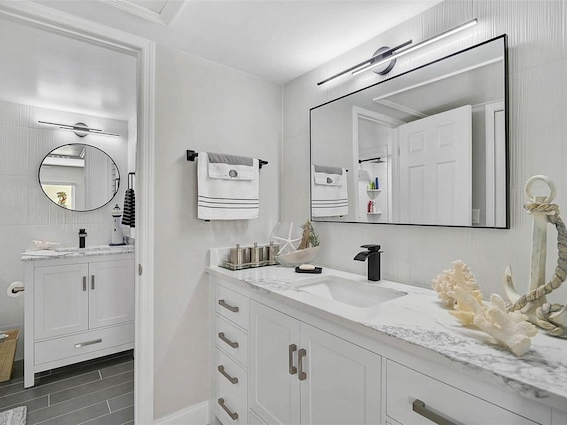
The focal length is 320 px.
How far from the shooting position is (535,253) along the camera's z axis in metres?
0.96

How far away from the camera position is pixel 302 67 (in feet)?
6.58

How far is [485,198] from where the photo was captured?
1.23 m

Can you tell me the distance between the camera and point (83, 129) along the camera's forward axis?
305 cm

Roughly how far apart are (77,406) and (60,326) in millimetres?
656

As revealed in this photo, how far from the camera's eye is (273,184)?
2.24 m

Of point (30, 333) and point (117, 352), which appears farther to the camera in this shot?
point (117, 352)

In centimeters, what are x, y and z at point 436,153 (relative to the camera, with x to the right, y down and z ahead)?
(66, -26, 138)

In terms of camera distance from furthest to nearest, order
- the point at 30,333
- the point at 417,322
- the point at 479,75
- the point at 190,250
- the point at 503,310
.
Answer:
the point at 30,333 → the point at 190,250 → the point at 479,75 → the point at 417,322 → the point at 503,310

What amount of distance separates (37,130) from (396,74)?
10.1ft

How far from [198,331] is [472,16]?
2059 millimetres

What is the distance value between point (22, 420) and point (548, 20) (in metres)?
3.26

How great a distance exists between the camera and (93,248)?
290 cm

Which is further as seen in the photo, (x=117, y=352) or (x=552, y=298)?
(x=117, y=352)

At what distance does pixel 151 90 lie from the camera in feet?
5.67

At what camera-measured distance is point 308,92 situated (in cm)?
207

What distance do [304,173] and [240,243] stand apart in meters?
0.62

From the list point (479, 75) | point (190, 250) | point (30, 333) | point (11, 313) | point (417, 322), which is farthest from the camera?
point (11, 313)

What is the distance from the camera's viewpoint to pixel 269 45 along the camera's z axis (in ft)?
5.73

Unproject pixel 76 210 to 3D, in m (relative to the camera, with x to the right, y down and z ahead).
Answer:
(-1.95, -0.02, 3.00)

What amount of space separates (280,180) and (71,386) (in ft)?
7.11

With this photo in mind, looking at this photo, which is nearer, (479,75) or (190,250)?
(479,75)

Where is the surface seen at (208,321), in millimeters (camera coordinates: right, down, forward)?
(-456, 661, 1933)
